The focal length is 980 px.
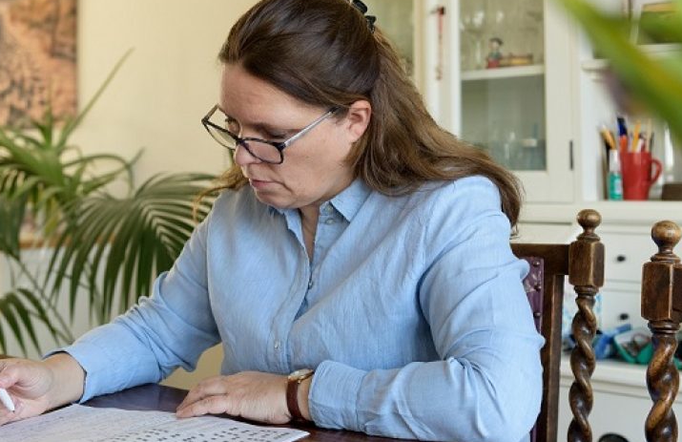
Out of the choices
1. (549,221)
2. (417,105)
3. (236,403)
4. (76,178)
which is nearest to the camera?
(236,403)

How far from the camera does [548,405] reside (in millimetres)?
1363

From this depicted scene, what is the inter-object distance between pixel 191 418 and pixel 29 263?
8.07ft

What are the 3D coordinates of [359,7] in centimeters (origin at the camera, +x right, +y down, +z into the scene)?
(3, -31, 144)

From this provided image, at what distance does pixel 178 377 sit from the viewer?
343cm

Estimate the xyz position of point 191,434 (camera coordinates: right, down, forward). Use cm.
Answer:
(-17, 24, 111)

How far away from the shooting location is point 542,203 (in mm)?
2623

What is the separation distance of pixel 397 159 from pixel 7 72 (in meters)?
3.27

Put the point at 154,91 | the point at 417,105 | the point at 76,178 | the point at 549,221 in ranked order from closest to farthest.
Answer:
the point at 417,105 → the point at 549,221 → the point at 76,178 → the point at 154,91

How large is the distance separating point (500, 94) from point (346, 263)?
4.95 feet

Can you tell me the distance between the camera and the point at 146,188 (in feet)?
10.3

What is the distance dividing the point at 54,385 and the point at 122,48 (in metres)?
2.68

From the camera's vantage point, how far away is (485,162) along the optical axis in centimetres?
140

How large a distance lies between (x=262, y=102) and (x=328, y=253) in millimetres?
231

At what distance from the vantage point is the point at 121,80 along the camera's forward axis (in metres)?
3.80

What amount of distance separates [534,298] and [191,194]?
1618 millimetres

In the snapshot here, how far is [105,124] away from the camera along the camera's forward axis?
153 inches

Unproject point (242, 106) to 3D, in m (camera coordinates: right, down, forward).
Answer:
(-0.14, -0.16, 1.36)

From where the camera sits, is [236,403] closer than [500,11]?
Yes

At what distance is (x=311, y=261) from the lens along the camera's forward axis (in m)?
1.43

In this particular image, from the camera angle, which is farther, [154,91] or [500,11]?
[154,91]

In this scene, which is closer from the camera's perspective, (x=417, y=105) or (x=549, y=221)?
(x=417, y=105)

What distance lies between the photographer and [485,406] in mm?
1110
